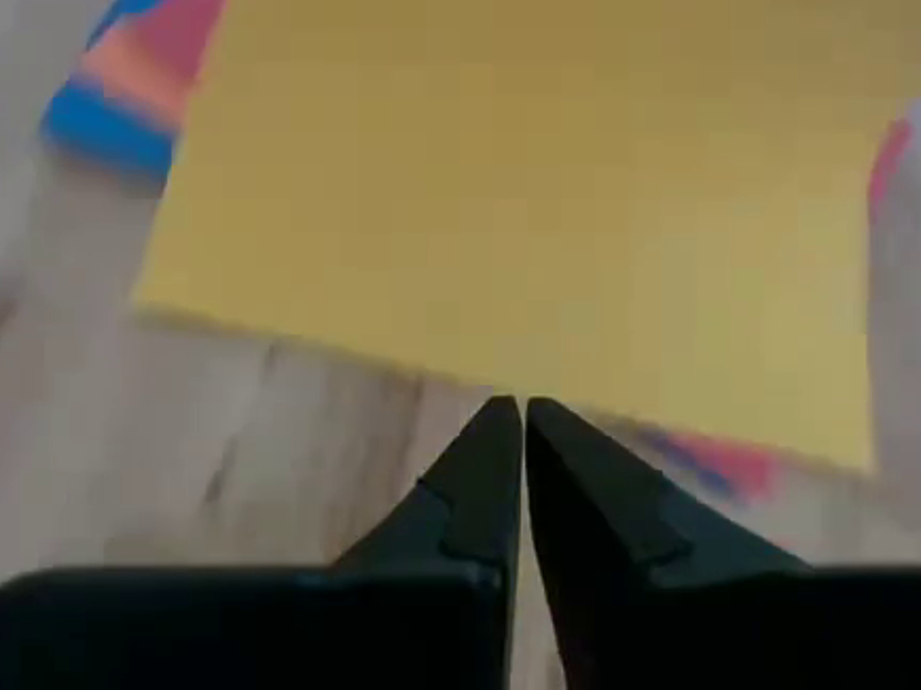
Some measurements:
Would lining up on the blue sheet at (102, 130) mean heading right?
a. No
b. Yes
a
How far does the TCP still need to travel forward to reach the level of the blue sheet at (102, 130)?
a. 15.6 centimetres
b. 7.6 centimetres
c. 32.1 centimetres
a
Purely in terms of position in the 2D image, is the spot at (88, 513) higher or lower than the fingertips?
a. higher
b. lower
b
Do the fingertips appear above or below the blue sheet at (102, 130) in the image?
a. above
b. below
b
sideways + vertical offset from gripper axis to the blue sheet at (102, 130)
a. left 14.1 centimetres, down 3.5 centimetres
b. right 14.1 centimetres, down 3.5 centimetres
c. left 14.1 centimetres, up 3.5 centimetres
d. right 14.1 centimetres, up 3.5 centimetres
c
